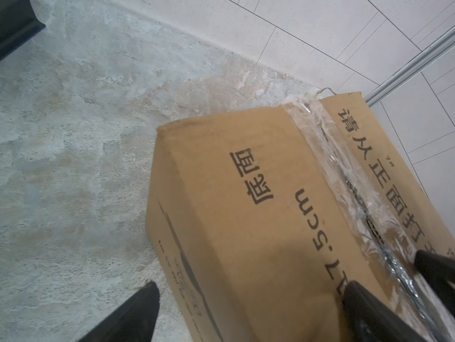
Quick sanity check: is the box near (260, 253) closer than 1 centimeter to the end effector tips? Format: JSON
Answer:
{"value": false}
